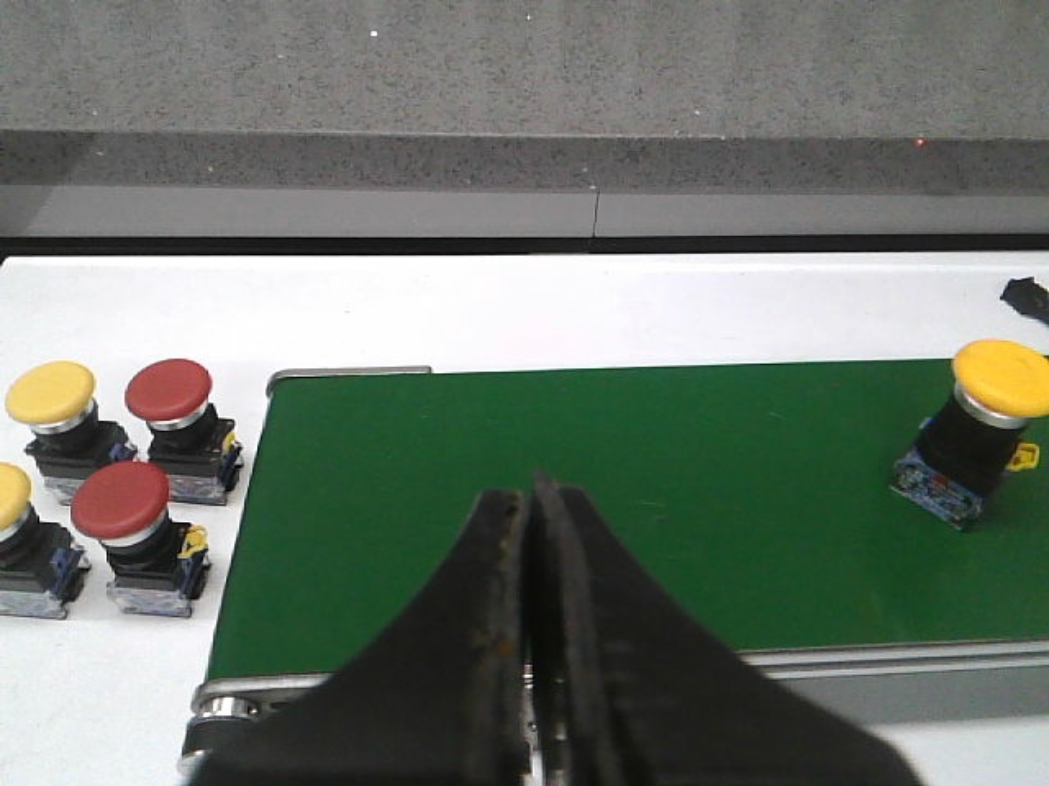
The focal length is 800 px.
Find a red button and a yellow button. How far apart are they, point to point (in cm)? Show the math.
Red button: at (169, 388), depth ≈ 37.6 cm
Yellow button: at (49, 393), depth ≈ 37.2 cm
Offset across the image ≈ 5.3 cm
Depth offset = 37.6 - 37.2 = 0.4 cm
Straight-line distance = √(offset across the image² + depth offset²) = √(5.3² + 0.4²) = 5.3 cm
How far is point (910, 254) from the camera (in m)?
0.589
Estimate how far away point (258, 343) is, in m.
0.507
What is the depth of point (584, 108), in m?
0.541
